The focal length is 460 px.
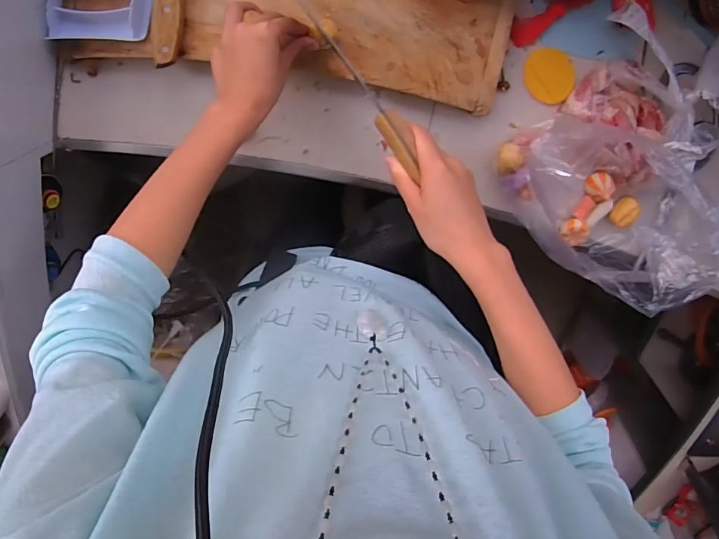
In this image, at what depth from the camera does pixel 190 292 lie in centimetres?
95.8

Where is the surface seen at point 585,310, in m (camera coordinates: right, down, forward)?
(0.704, 0.106, 1.304)

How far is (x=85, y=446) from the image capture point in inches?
7.12

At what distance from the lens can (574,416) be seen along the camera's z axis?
1.127ft

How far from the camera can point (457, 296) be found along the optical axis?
49.0cm

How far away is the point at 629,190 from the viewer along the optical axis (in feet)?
1.73

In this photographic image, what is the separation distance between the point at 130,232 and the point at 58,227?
1.854 feet

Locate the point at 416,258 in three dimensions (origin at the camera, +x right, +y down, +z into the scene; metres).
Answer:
(0.058, -0.011, 0.472)

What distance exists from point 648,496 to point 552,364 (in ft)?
2.84

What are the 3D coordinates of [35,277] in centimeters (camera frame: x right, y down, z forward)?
(-38.7, 0.1, 46.0)

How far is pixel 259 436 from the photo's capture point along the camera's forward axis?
0.703 ft

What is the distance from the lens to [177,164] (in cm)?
33.0

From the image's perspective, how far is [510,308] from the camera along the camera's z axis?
0.36m

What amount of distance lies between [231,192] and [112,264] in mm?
719

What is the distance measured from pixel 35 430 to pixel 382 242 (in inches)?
13.70

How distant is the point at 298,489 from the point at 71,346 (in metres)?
0.16

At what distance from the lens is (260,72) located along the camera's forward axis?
361 millimetres

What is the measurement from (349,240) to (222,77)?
0.666 feet
